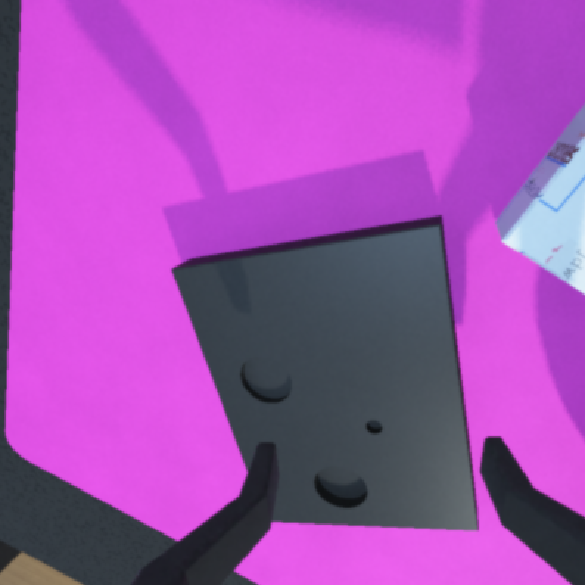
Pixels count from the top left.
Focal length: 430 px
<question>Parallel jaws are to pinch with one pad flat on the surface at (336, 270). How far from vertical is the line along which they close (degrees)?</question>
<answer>0°</answer>
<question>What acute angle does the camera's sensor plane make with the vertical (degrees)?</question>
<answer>61°</answer>
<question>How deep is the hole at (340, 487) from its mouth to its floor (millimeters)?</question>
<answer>5 mm</answer>
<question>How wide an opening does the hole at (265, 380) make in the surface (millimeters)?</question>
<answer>21 mm</answer>
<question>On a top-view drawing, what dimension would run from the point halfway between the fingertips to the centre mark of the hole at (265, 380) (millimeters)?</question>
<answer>47 mm</answer>
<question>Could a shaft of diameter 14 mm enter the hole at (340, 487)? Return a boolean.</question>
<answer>True</answer>
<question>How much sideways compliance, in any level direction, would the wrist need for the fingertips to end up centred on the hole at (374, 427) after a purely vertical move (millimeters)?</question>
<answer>9 mm</answer>
